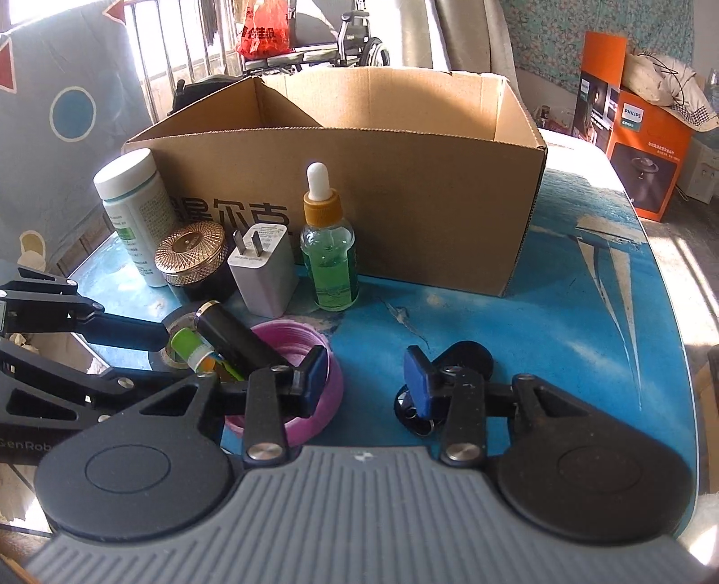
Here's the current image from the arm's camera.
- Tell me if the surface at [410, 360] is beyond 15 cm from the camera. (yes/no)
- No.
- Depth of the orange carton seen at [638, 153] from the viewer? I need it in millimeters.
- 974 mm.
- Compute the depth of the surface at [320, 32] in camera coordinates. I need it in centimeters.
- 148.2 cm.
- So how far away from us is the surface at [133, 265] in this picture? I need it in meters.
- 0.275 m.
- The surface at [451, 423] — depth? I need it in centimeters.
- 6.8 cm.
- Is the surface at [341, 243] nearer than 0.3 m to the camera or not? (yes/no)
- Yes.
